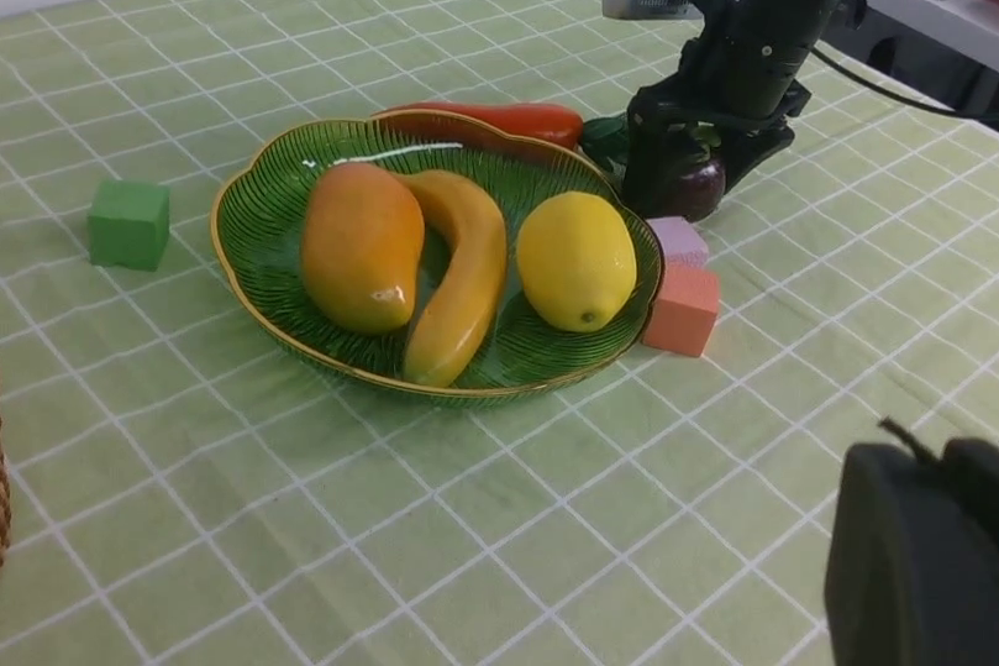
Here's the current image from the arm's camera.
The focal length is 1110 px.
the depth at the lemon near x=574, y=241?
58.3 centimetres

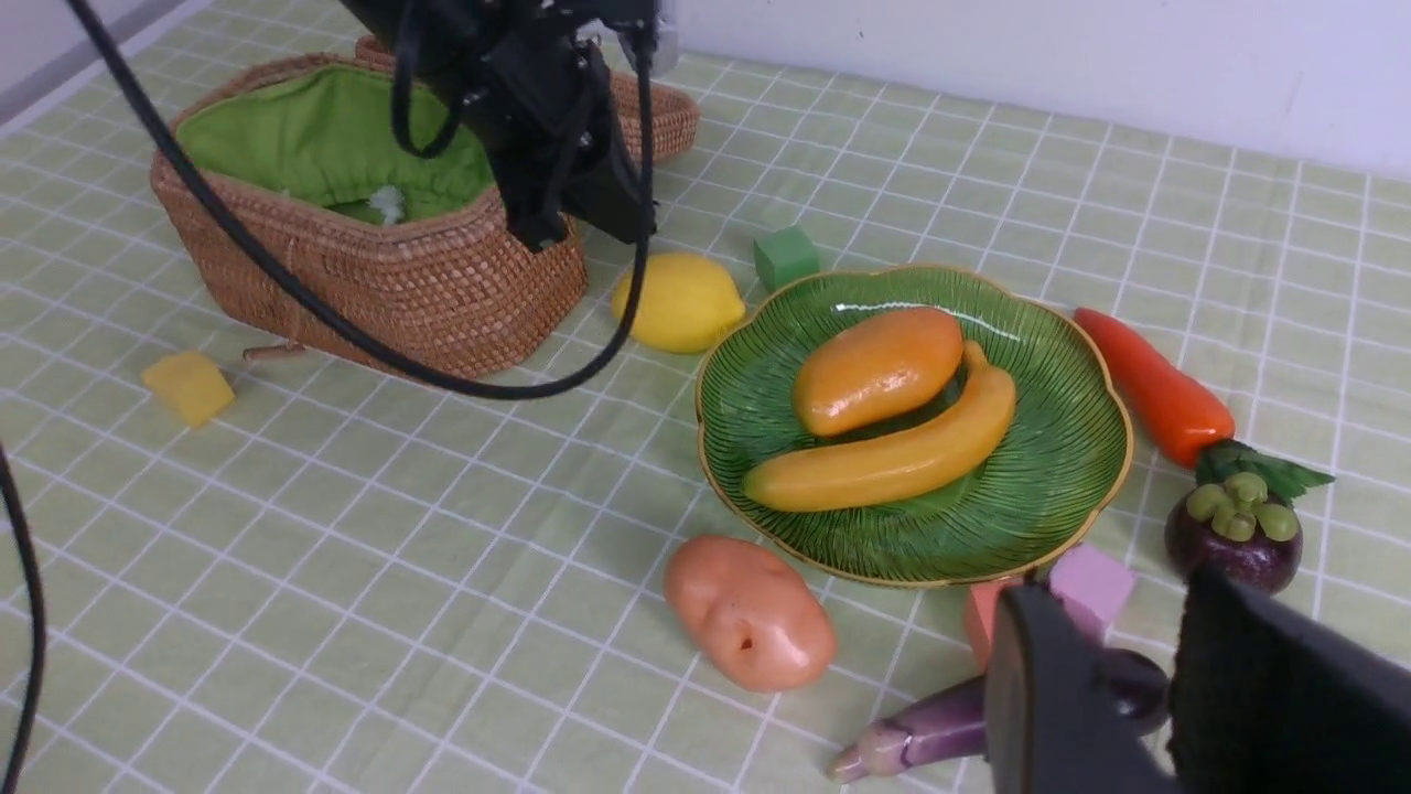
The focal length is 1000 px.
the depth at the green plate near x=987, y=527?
57.4 centimetres

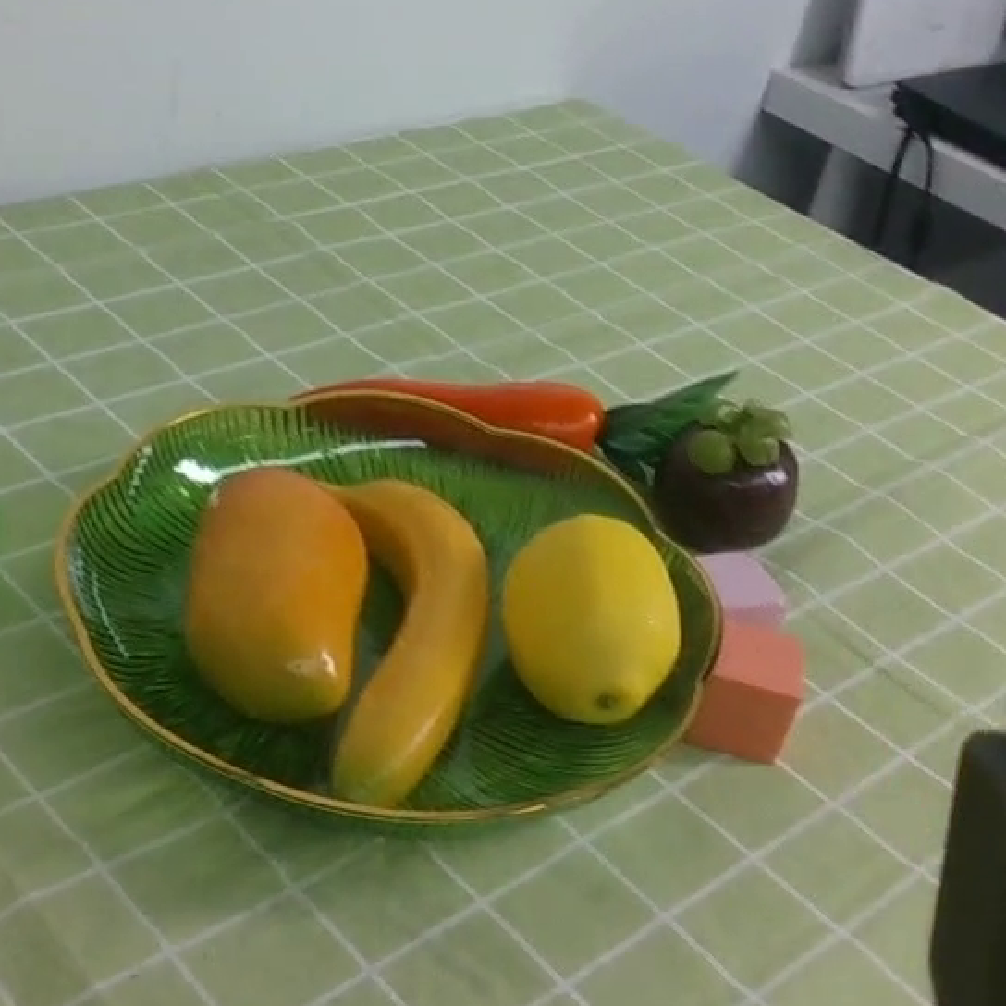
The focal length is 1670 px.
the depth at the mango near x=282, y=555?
59.6 centimetres

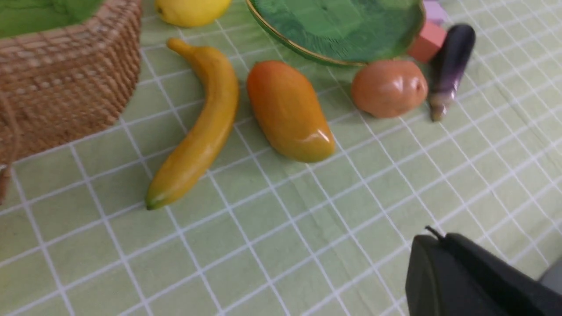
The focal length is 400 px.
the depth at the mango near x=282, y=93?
38.0 centimetres

